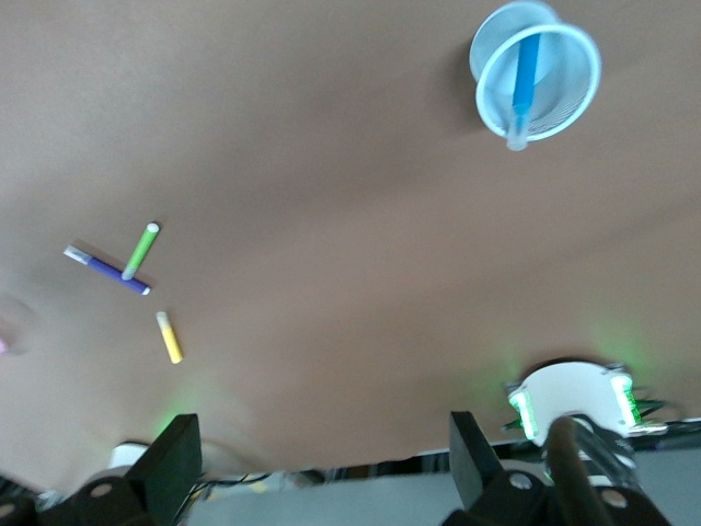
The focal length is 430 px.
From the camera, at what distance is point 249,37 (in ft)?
1.37

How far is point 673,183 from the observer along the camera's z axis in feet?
1.52

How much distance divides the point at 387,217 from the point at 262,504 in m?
0.96

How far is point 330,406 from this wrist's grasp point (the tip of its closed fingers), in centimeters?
72.5

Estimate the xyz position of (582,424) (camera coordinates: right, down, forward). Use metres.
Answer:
(0.332, 0.231, 0.608)

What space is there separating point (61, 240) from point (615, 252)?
77.8 cm

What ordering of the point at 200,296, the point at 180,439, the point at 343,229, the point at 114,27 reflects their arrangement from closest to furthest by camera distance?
the point at 180,439 → the point at 114,27 → the point at 343,229 → the point at 200,296

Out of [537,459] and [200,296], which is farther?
[537,459]

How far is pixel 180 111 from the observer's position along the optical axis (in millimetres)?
478

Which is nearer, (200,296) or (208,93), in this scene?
(208,93)

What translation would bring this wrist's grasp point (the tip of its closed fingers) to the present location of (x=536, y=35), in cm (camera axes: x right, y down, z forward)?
(16.2, -25.0, 18.4)

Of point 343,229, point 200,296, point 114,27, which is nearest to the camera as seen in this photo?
point 114,27

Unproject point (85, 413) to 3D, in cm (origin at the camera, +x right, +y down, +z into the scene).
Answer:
(-64.3, 35.8, 101.0)

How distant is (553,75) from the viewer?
378 millimetres

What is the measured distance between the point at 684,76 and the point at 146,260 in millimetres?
693

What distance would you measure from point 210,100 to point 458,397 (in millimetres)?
634

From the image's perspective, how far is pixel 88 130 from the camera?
0.51m

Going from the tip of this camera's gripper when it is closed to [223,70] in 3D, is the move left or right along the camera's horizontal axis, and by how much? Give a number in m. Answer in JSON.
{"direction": "left", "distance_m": 0.125}

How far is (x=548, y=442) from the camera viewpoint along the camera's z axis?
0.62 m

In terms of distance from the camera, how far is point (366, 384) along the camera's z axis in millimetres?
784

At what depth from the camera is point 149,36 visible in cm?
42.9

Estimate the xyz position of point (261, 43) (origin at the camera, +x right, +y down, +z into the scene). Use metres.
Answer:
(-0.092, -0.221, 0.420)

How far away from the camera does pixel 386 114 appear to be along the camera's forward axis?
0.45m

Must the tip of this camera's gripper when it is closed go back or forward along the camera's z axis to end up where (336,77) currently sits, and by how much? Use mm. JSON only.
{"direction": "forward", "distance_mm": 270}

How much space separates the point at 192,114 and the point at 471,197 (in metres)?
0.34

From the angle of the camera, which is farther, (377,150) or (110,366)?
(110,366)

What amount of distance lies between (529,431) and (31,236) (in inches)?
32.85
